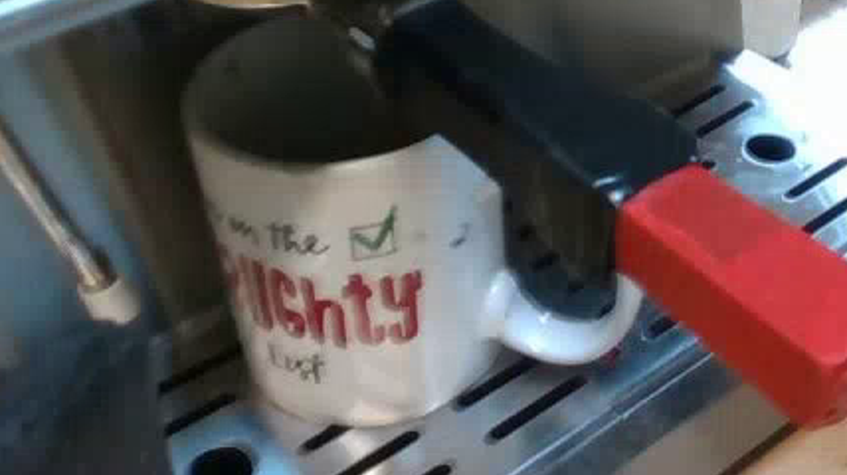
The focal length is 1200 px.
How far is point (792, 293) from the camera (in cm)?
18.3
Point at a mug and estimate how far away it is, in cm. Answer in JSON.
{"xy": [376, 297], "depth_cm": 30.6}
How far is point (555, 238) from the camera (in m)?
0.215
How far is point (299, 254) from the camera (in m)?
0.297
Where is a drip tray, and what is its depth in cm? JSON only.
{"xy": [549, 466], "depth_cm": 33.0}
